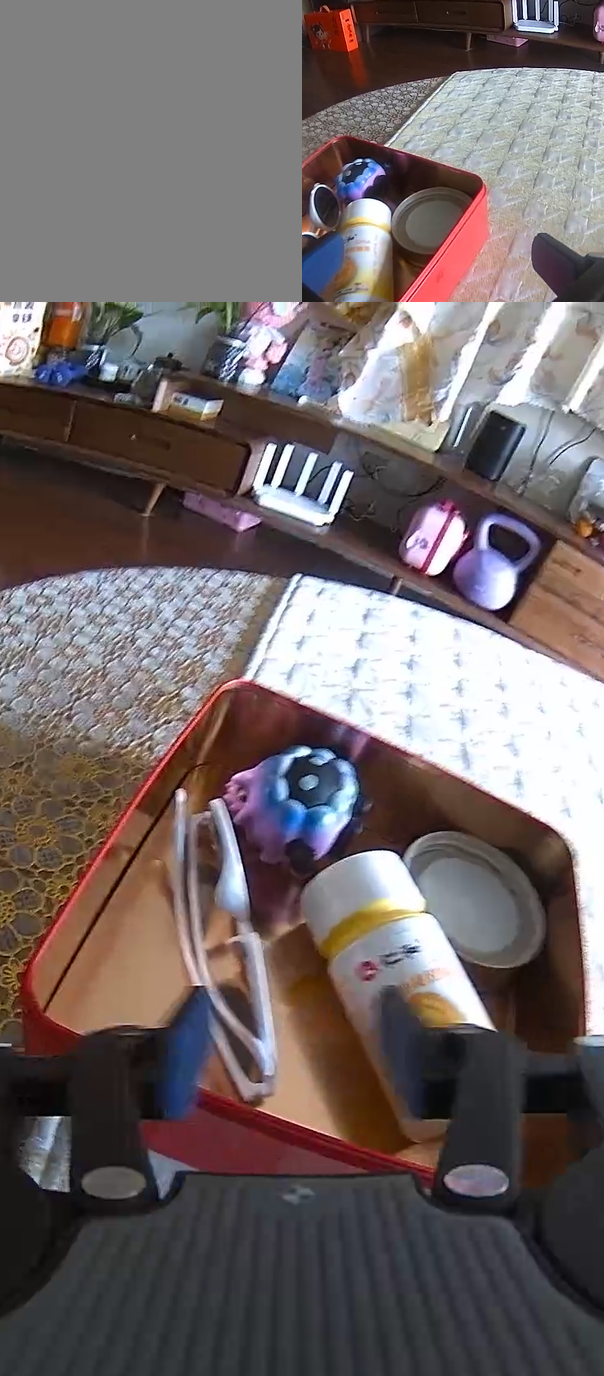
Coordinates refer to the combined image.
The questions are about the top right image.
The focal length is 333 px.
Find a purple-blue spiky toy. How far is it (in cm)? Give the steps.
Pixel: (361, 178)
Endpoints: (335, 190), (384, 165)
Size in the image = sqrt((384 - 335)^2 + (190 - 165)^2) = 55 px
Real size: about 5.4 cm
Distance from the camera = focal length * real size / size in the image = 333 * 5.4 / 55 = 32.7 cm
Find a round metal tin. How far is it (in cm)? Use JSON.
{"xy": [431, 220], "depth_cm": 28.6}
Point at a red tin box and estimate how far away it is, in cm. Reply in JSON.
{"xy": [455, 256], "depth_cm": 24.2}
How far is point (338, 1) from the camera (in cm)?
218.0
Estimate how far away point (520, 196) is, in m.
0.333
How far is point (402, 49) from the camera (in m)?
2.095
